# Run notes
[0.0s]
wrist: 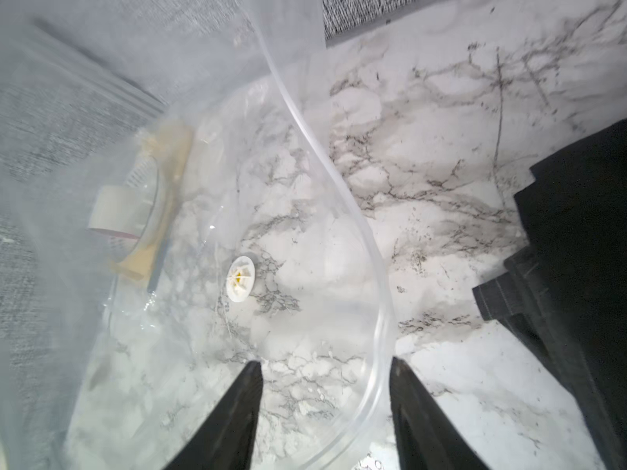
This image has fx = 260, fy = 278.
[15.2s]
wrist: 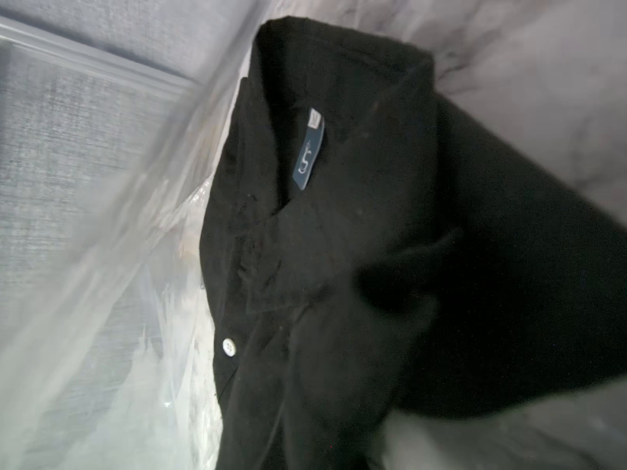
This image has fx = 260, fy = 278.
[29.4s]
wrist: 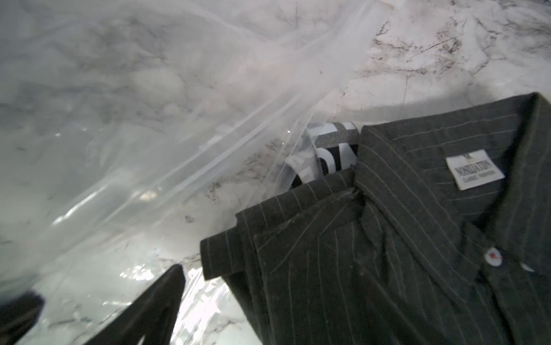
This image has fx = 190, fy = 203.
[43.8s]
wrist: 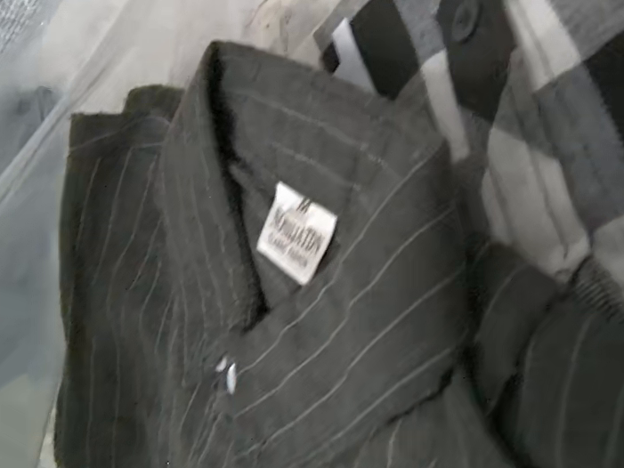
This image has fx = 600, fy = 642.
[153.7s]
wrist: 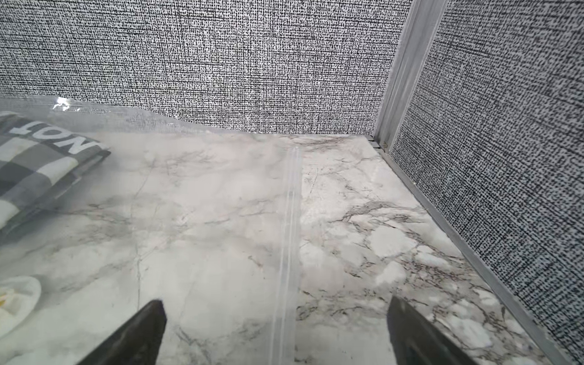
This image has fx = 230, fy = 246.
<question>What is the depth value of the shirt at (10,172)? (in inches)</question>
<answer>The distance between the lens and the shirt at (10,172) is 9.0 inches.</answer>
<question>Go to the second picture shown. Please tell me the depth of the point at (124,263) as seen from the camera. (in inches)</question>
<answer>Along the camera's viewing axis, the point at (124,263) is 23.0 inches out.</answer>
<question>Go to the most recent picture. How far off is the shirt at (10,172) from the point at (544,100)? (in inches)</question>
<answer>Going straight from the point at (544,100) to the shirt at (10,172) covers 22.9 inches.</answer>
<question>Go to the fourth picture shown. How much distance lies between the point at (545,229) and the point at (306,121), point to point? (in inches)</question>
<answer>From the point at (545,229) to the point at (306,121) it is 3.4 inches.</answer>
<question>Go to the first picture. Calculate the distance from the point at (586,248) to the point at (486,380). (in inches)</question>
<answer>The point at (486,380) lies at a distance from the point at (586,248) of about 4.2 inches.</answer>
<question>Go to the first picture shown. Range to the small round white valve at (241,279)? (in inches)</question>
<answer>The picture puts the small round white valve at (241,279) at a depth of 14.1 inches.</answer>
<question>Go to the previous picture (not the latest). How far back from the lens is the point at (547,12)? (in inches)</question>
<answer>The distance between the lens and the point at (547,12) is 5.4 inches.</answer>
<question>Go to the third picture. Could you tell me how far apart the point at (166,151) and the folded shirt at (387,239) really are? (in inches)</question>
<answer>distance from the point at (166,151) to the folded shirt at (387,239) is roughly 6.9 inches</answer>
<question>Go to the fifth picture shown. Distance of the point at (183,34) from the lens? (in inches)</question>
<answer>The point at (183,34) appears at a camera distance of 15.6 inches.</answer>
